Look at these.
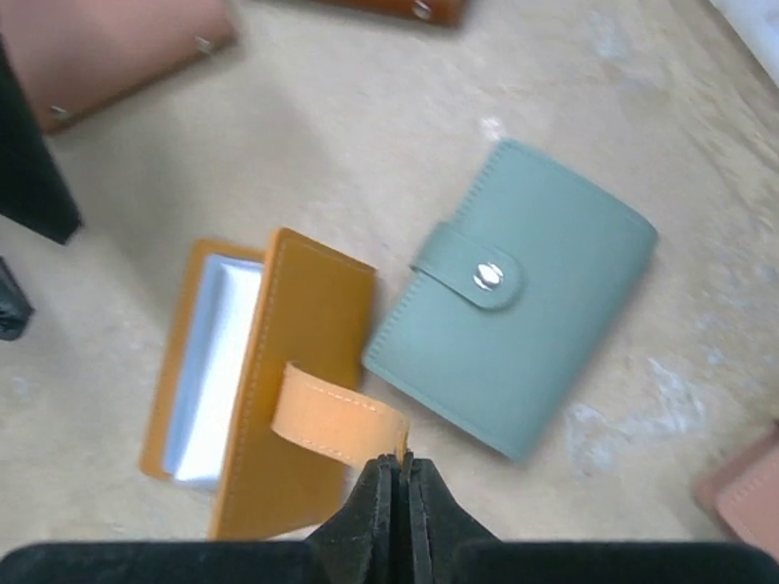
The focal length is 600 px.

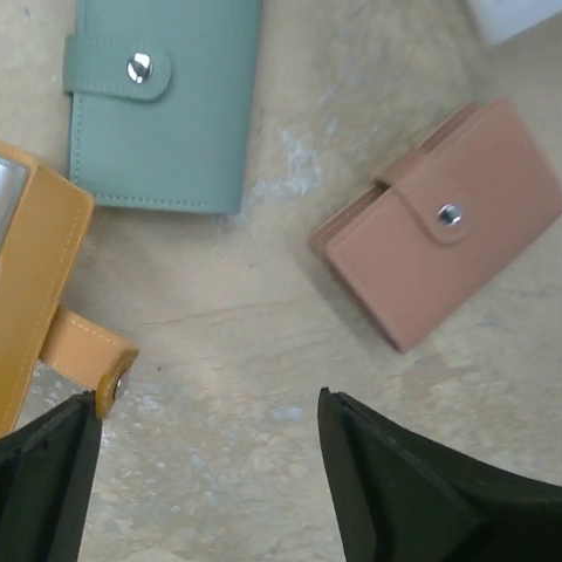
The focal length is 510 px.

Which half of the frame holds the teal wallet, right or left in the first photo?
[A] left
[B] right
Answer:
B
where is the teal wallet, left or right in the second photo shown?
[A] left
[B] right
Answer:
A
